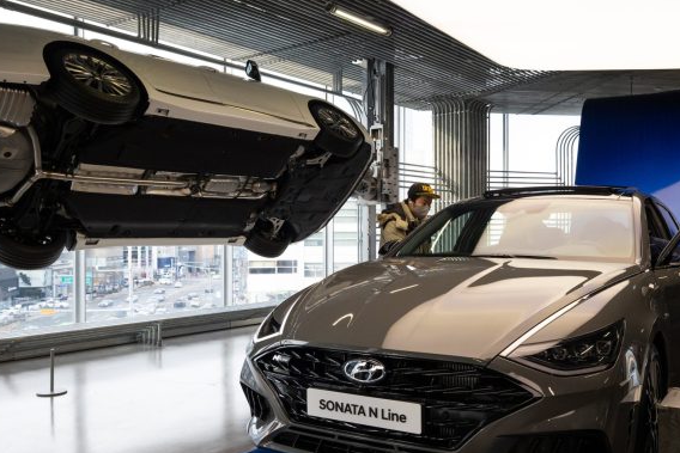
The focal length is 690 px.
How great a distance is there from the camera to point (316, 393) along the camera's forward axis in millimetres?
2425

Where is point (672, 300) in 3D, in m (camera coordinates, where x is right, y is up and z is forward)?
(1.43, -0.32, 2.85)

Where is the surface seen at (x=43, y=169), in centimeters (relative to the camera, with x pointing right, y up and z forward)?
(-162, 31, 391)

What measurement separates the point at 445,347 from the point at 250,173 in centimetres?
285

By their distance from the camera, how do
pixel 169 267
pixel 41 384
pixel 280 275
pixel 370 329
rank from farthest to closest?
pixel 280 275
pixel 169 267
pixel 41 384
pixel 370 329

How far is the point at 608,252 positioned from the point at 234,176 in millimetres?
2644

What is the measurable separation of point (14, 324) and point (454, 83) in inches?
261

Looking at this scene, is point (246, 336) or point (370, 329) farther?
point (246, 336)

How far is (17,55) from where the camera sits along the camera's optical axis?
3369 millimetres

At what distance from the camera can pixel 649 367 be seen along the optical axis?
2.52 meters

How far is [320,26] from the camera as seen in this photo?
7.57 meters

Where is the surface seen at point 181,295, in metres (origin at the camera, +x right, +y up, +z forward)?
(-1.92, -0.85, 8.47)

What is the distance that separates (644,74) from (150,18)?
22.4 ft

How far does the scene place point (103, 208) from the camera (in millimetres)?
4437

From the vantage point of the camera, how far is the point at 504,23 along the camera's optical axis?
5671 millimetres

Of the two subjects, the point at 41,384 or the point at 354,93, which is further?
the point at 354,93

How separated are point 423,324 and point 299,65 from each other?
735 centimetres

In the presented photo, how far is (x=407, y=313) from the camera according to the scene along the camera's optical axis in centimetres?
244

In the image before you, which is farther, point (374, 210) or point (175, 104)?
point (374, 210)

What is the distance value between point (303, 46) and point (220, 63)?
115 cm

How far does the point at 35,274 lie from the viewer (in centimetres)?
692

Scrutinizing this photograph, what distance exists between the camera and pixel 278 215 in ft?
18.1

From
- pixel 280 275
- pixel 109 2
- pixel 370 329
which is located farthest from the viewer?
pixel 280 275
